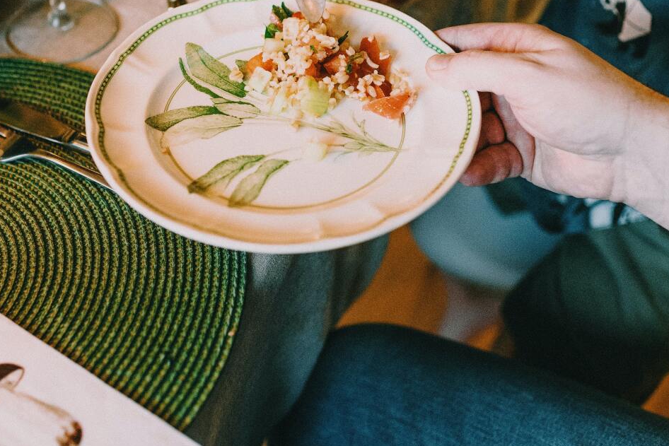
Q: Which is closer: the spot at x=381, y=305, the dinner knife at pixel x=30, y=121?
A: the dinner knife at pixel x=30, y=121
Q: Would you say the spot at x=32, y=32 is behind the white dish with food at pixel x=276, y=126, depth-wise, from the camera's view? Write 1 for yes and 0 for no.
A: 1
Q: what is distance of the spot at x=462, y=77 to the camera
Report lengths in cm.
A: 79.8cm
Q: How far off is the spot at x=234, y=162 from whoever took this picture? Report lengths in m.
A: 0.782m
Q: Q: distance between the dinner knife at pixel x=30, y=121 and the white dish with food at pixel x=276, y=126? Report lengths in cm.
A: 16.6cm
